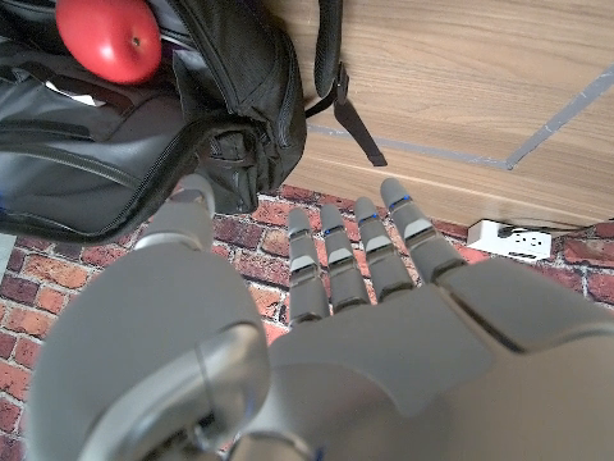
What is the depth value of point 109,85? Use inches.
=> 11.0 in
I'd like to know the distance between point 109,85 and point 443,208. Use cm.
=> 59.4 cm
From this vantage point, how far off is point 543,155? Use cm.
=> 38.3 cm
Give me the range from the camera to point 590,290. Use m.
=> 0.587 m
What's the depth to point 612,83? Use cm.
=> 27.1 cm
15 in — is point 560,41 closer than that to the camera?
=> Yes
